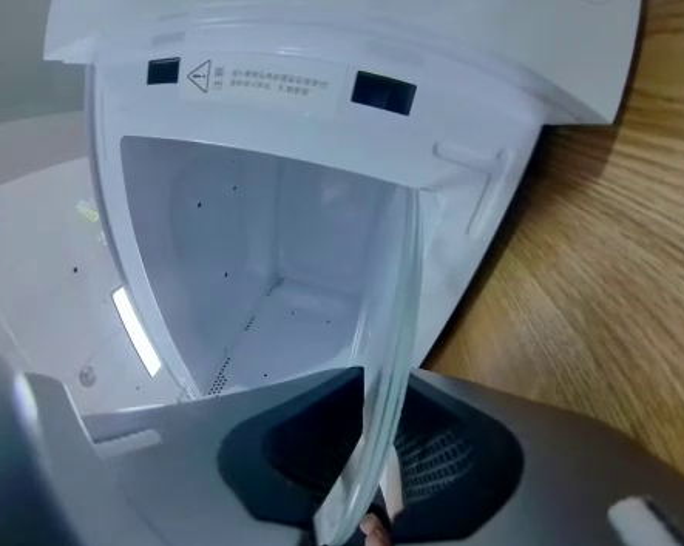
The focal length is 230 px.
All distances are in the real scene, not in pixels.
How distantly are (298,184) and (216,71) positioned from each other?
271 millimetres

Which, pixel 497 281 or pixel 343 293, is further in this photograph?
pixel 343 293

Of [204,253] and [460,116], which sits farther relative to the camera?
[204,253]

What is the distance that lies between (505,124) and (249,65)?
0.10 m

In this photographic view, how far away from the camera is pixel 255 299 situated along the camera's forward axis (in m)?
0.37

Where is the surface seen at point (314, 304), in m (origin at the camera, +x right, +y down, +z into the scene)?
(-0.050, 0.057, 0.422)

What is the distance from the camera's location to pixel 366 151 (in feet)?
0.27

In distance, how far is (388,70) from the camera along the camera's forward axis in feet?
0.20

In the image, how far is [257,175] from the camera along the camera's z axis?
0.29m

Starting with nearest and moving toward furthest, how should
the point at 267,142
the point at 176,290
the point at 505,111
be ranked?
1. the point at 505,111
2. the point at 267,142
3. the point at 176,290

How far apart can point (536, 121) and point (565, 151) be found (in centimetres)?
2.3

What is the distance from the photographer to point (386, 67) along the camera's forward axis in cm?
6.0

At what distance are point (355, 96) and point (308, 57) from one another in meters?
0.02

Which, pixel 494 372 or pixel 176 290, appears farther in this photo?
pixel 176 290

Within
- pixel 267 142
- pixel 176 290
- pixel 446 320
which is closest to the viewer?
pixel 267 142

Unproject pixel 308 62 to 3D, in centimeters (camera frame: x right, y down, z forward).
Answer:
(-1.5, -7.5, 6.6)

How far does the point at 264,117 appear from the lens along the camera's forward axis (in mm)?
81

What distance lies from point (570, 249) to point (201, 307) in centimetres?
29.1

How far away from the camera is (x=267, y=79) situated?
72mm

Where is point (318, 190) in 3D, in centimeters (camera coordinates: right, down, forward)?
(-3.7, -12.4, 34.1)

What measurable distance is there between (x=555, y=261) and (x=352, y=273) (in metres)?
0.36

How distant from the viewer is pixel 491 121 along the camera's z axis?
0.209ft

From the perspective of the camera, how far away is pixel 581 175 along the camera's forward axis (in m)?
0.05
